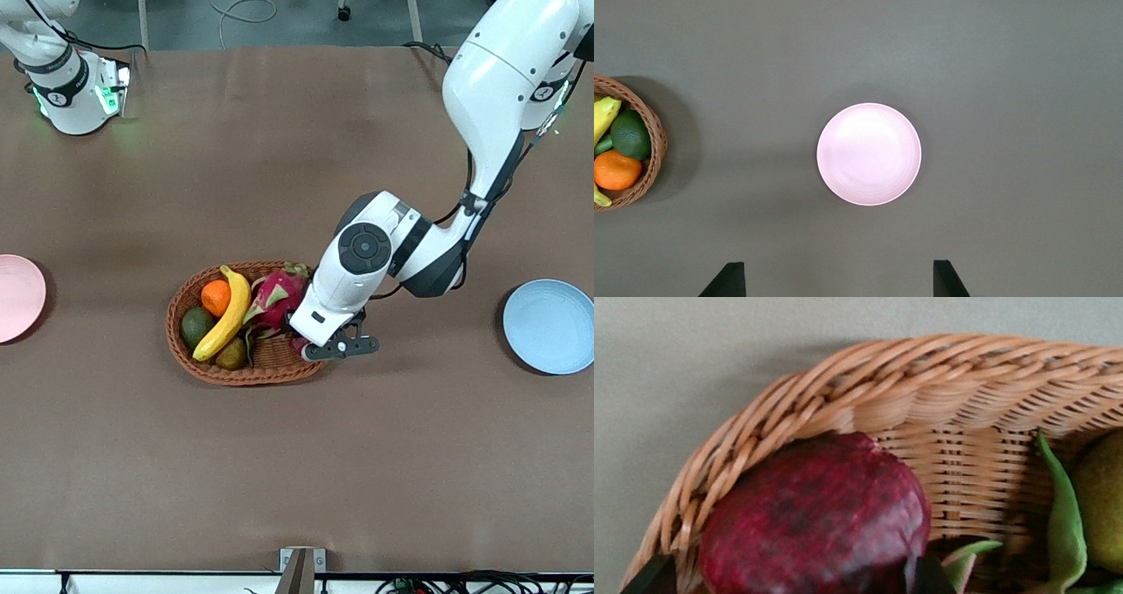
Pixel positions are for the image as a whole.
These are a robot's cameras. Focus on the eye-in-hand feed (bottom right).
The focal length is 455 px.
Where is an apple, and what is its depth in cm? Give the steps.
Pixel: (814, 553)
Opposite edges: (698, 561), (916, 561)
Size in pixels = 916 - 698 = 218 px
Real size ≈ 6.7 cm
Distance = focal length × real size / size in pixels = 455 × 6.7 / 218 = 14.0 cm
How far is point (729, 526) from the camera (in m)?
0.136
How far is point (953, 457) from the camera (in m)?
0.221
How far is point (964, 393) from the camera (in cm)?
17.8
